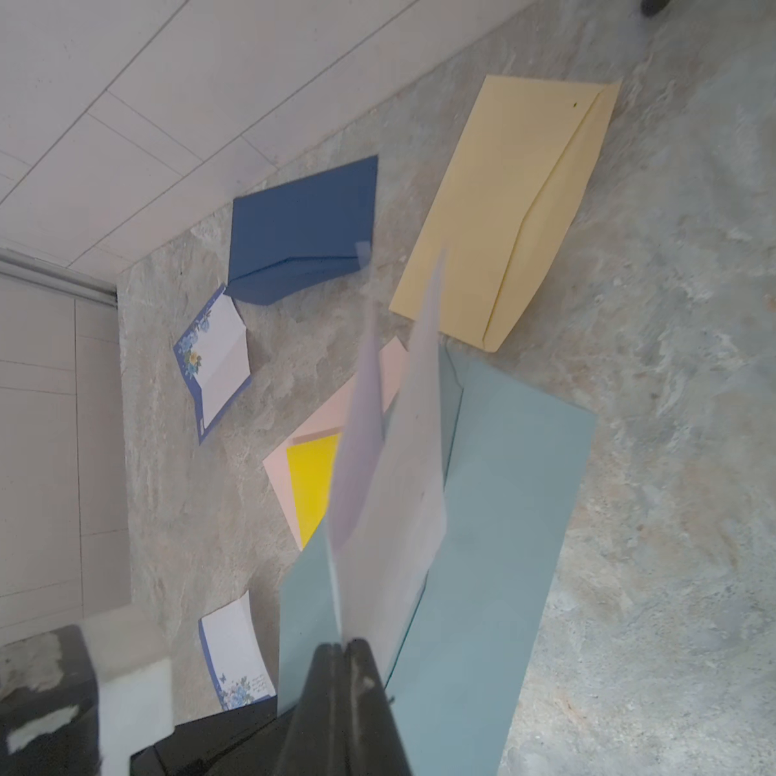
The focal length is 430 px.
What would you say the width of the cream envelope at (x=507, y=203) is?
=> about 13.0 cm
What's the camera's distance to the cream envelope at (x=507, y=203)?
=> about 39.9 cm
